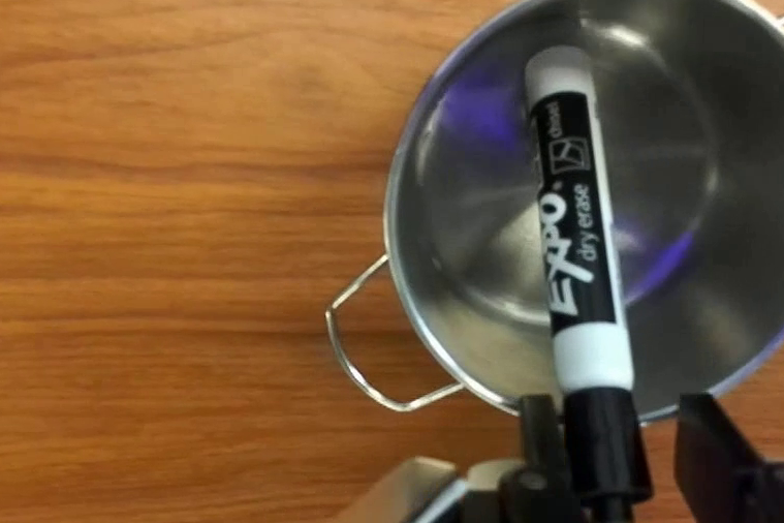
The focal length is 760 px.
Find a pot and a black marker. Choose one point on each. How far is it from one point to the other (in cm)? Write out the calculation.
Pot: pixel (772, 193), depth: about 17.1 cm
Black marker: pixel (579, 223), depth: about 16.1 cm
Gap in the image plane: about 4.5 cm
Depth gap = 17.1 - 16.1 = 1.0 cm
Distance = sqrt(gap in the image plane^2 + depth gap^2) = sqrt(4.5^2 + 1.0^2) = 4.6 cm
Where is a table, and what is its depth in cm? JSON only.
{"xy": [148, 245], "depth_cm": 21.1}
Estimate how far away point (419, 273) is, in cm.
17.0
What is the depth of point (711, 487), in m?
0.135
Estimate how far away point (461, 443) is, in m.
0.237
